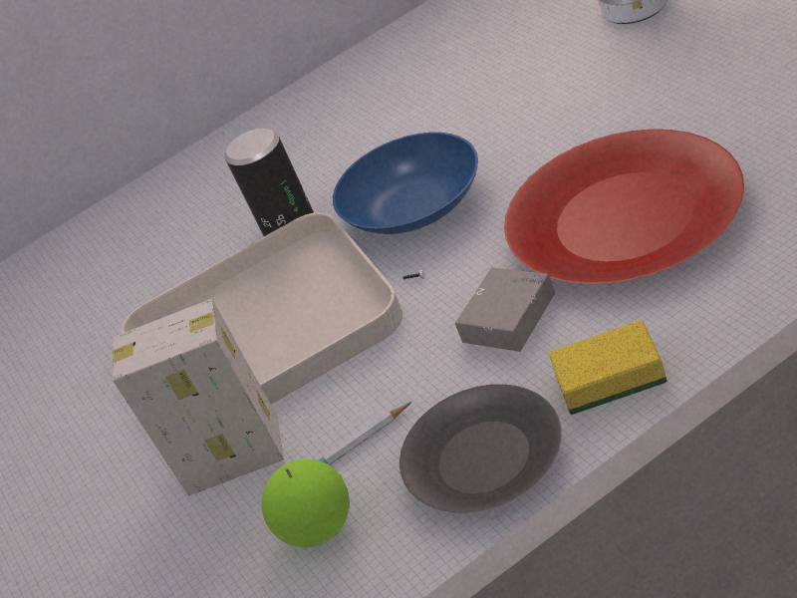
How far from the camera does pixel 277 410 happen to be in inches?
50.00

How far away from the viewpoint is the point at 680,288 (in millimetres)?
1214

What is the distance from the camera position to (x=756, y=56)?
4.792 feet

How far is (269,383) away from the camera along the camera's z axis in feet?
4.152

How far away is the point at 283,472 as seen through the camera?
109.8cm

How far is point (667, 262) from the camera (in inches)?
47.97

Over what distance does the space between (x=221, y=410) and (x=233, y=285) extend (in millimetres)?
311

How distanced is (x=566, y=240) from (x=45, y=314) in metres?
0.644

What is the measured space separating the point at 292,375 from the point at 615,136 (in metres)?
0.446

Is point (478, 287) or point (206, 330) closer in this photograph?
point (206, 330)

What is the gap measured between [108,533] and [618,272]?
1.812ft

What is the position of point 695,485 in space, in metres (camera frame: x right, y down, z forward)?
(0.184, 0.116, 0.787)

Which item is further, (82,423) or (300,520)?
(82,423)

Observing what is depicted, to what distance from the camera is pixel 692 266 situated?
123.2cm

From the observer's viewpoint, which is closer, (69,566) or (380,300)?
(69,566)

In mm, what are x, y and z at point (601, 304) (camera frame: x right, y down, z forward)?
(197, 5, 1233)

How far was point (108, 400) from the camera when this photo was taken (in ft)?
4.495
